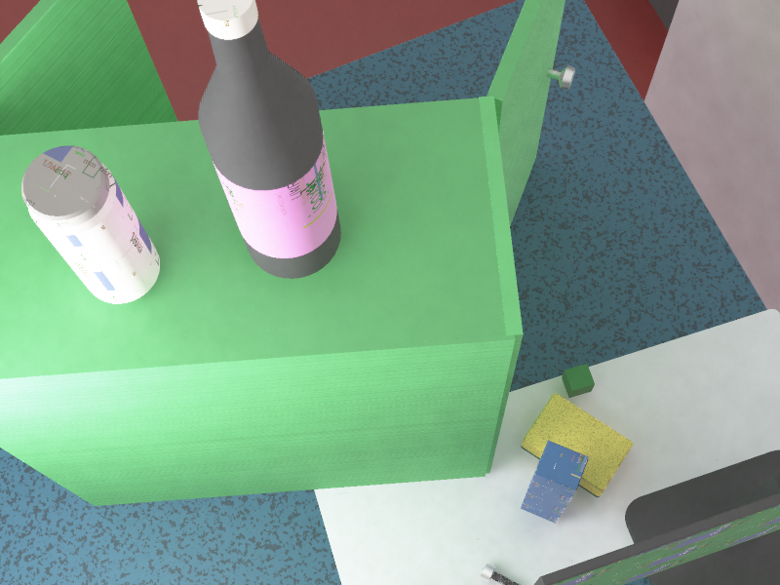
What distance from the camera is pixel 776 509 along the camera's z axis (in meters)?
0.865

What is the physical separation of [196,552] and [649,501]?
0.531 metres

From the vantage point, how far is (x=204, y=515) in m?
1.264

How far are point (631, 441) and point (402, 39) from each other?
1.374 metres

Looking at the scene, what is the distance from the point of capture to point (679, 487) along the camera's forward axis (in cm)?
124.6

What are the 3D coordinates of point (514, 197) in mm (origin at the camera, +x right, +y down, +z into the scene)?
(151, -116, 1301)

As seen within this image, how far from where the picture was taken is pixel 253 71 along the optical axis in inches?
24.05

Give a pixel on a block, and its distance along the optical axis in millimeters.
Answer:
[577,380], 1275 millimeters

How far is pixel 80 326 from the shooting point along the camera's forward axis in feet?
2.710

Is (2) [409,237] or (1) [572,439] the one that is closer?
(2) [409,237]

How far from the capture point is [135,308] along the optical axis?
2.722 feet

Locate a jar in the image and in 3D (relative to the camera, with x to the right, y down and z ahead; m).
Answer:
(91,223), at (-0.198, -0.046, 0.709)

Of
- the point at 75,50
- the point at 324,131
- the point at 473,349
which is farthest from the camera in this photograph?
the point at 75,50

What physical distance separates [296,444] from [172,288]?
0.934 feet

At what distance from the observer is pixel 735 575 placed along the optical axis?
1.207m

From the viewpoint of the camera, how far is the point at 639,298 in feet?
4.414

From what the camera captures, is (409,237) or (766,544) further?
(766,544)

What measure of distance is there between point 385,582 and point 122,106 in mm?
605

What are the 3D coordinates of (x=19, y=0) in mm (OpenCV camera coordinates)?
(-849, -670, 2451)
